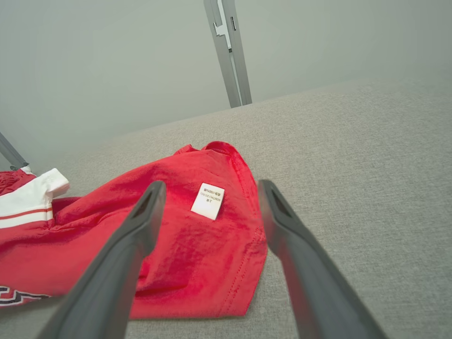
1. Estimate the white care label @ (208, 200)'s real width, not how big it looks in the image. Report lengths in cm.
2.5 centimeters
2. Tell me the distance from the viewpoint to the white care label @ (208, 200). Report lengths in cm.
23.1 centimeters
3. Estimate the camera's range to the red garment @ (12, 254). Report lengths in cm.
24.3 centimeters
